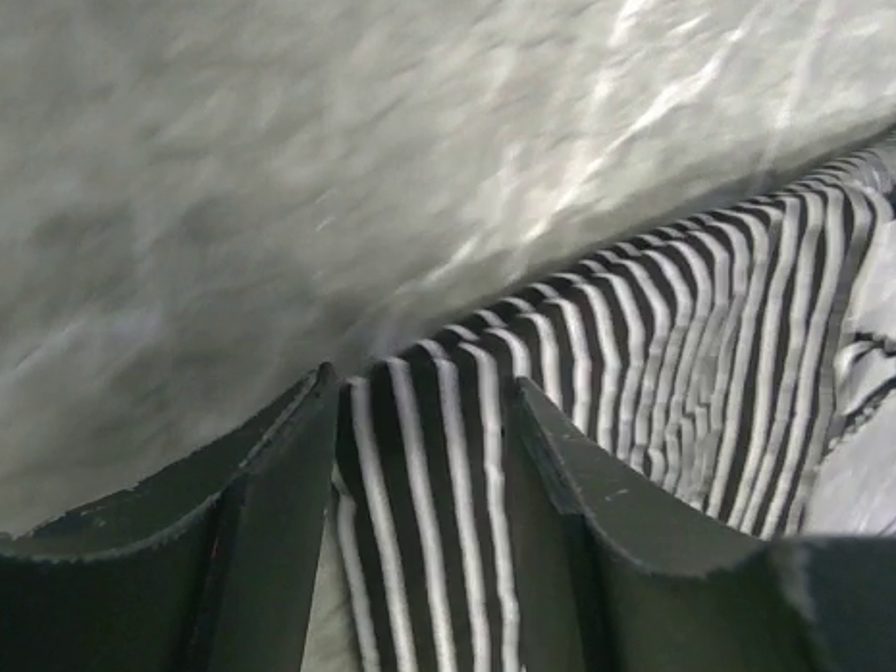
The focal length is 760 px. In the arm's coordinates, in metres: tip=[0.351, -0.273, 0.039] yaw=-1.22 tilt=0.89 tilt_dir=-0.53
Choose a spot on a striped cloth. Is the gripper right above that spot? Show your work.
Striped cloth: at (688, 341)
Where the gripper would land: (341, 348)
Offset right in the picture ≈ 0.121 m
Offset up in the picture ≈ -0.028 m
Picture right, in the arm's axes = (cos(yaw), sin(yaw)) = (cos(-1.22), sin(-1.22)) = (0.344, -0.939)
Picture up, in the arm's axes = (-sin(yaw), cos(yaw)) = (0.939, 0.344)
Move = offset right · picture right + offset up · picture up = 0.121 · (0.344, -0.939) + (-0.028) · (0.939, 0.344) = (0.015, -0.123) m
New position = tip + move = (0.351, -0.273) + (0.015, -0.123) = (0.366, -0.396) m
Length of the move = √(0.015² + (-0.123)²) = 0.124 m
Lined up (within 0.02 m)? 0.124 ≥ 0.02, so no
